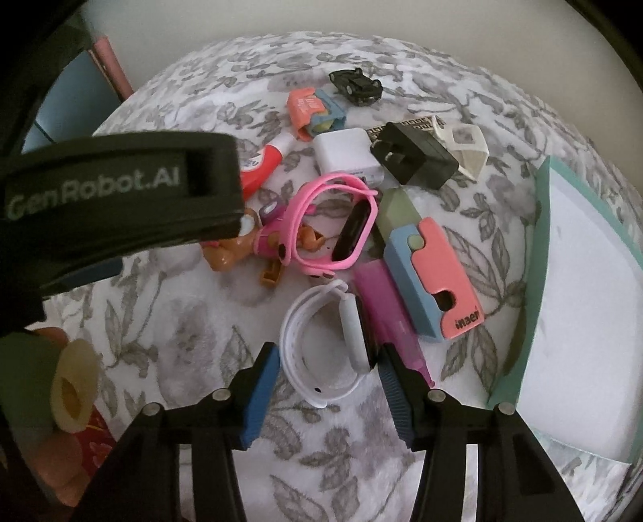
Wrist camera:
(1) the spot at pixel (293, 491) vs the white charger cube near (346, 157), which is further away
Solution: the white charger cube near (346, 157)
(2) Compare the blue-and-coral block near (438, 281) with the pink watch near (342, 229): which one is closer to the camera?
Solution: the blue-and-coral block
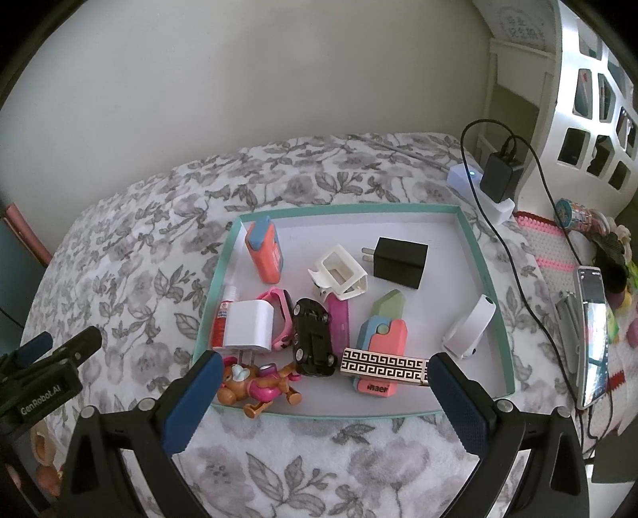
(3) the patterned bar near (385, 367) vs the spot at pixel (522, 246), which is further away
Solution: the spot at pixel (522, 246)
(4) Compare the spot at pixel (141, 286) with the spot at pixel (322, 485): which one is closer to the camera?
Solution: the spot at pixel (322, 485)
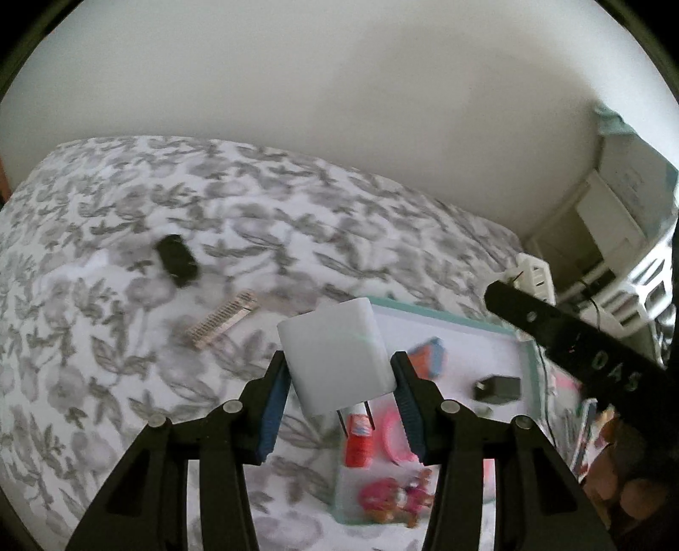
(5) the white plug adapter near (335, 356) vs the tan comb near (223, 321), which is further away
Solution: the tan comb
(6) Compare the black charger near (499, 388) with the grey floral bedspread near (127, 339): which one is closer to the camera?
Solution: the grey floral bedspread
